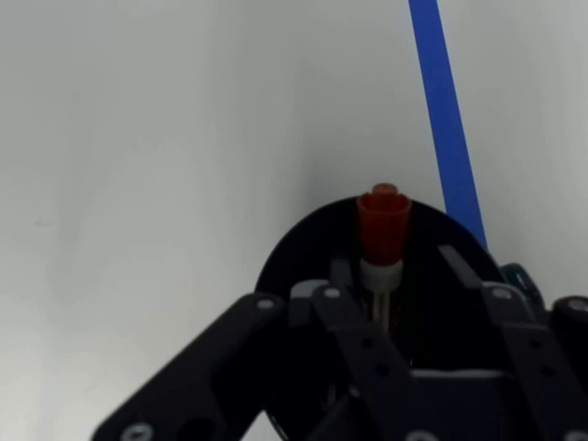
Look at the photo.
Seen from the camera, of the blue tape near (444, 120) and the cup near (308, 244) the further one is the blue tape.
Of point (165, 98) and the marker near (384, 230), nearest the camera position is the marker near (384, 230).
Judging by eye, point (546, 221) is 288 millimetres from the camera.
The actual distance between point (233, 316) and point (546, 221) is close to 251 millimetres.
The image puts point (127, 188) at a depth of 252 millimetres.
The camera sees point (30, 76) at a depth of 266 millimetres.
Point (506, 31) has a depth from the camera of 342 millimetres.
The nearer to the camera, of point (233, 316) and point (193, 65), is point (233, 316).
